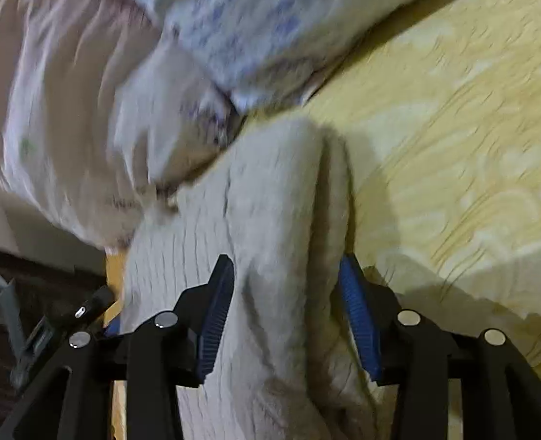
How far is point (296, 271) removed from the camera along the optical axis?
5.08 inches

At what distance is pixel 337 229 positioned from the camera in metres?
0.15

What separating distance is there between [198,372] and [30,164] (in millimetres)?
363

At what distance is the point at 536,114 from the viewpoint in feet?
0.29

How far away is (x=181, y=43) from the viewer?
231 millimetres

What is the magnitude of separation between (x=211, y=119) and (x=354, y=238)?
7.62 inches

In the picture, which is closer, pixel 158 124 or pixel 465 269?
pixel 465 269

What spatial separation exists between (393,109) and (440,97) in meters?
0.03

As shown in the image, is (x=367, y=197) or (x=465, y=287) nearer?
(x=465, y=287)

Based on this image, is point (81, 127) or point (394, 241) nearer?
point (394, 241)

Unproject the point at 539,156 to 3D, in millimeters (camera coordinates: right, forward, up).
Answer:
(114, 87, 24)

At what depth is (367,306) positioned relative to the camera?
89 millimetres

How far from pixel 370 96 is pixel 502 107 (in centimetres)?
8.4

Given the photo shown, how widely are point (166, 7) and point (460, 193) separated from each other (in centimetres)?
23.0

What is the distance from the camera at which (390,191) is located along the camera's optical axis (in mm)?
147

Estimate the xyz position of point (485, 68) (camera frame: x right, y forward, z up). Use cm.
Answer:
(10.9, 10.9, 7.5)

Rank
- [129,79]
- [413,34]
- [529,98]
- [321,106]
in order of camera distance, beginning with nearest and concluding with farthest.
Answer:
[529,98] < [413,34] < [321,106] < [129,79]

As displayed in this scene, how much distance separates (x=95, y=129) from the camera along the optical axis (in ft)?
0.97

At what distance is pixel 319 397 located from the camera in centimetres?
12.1

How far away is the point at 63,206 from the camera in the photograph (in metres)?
0.36

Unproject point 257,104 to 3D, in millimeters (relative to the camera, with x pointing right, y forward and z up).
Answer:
(-12, 242, 98)

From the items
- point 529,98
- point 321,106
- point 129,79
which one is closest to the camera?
point 529,98
